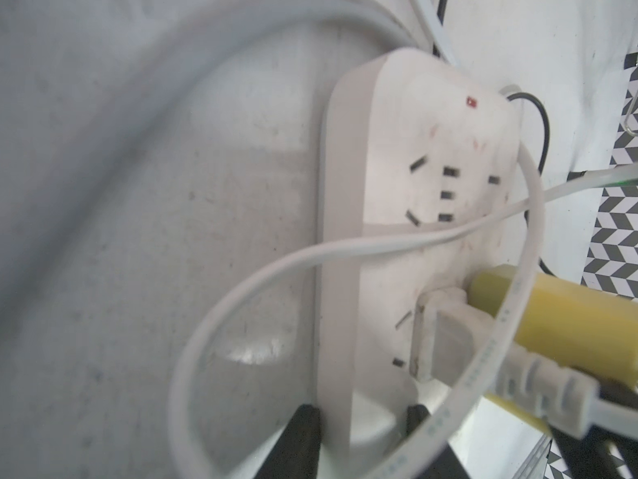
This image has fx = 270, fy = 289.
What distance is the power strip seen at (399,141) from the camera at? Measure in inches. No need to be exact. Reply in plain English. The estimated depth of the power strip seen at (399,141) from the camera is 3 inches.
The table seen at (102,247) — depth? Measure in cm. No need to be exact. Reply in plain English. Seen from the camera, the table seen at (102,247) lies at a depth of 6 centimetres.
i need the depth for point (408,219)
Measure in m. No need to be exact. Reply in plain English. Point (408,219) is at a depth of 0.08 metres.
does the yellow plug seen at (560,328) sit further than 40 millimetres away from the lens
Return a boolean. True
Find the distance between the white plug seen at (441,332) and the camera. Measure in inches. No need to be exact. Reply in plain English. The estimated depth of the white plug seen at (441,332) from the camera is 3 inches.
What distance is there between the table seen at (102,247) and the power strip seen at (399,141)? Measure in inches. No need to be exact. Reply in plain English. In the real scene, the table seen at (102,247) and the power strip seen at (399,141) are separated by 3 inches, point to point.
